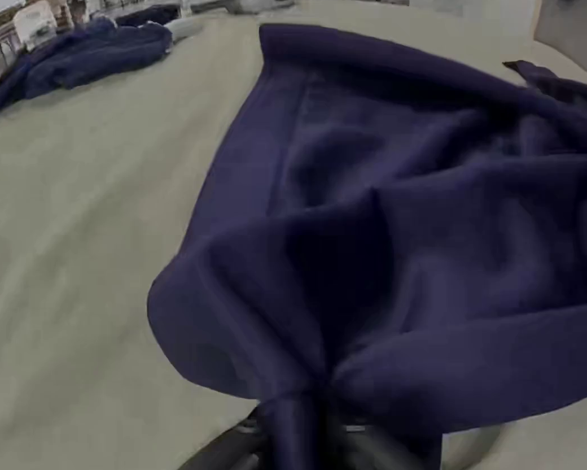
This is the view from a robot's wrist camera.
[INFO] the surface at (84,130) z distance from camera: 26.8 centimeters
[INFO] camera proximity the surface at (199,33) vs the surface at (78,366): the surface at (78,366)
[INFO] the surface at (81,86) vs the surface at (79,404) depth delta: 26.0 centimeters
